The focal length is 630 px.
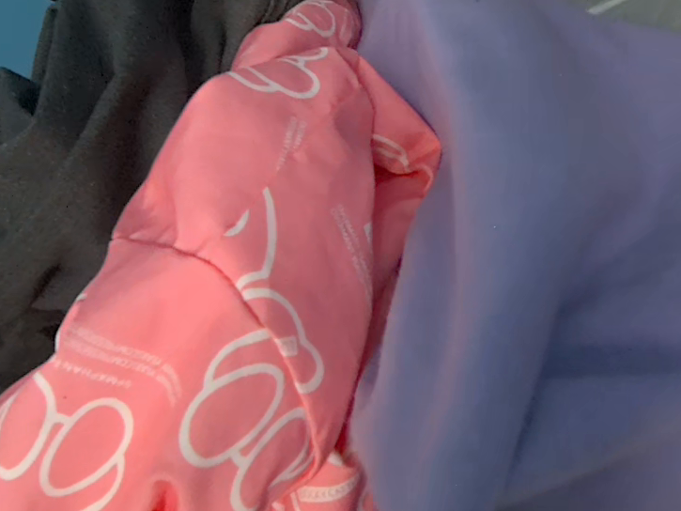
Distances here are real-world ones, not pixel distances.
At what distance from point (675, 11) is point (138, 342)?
207 mm

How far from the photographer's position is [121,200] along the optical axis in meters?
0.242

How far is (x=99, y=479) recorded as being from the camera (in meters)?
0.169

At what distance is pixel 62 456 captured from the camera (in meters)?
0.170

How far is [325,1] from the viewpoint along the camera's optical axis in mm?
273

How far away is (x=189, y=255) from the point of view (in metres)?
0.172

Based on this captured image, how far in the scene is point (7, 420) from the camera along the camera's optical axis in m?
0.174

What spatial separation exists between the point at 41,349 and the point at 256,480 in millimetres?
148

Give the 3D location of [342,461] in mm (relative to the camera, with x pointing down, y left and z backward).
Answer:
(50, -2, -179)

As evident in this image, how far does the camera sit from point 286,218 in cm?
17.4

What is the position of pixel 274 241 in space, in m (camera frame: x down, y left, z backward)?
(-0.004, 0.016, -0.171)

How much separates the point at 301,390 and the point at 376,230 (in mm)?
57

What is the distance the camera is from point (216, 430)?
16.6 cm

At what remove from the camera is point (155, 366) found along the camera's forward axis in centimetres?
16.7

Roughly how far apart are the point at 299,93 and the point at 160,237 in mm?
55

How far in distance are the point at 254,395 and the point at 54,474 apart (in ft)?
0.161

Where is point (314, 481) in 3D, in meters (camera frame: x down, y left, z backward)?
(0.055, 0.005, -0.180)
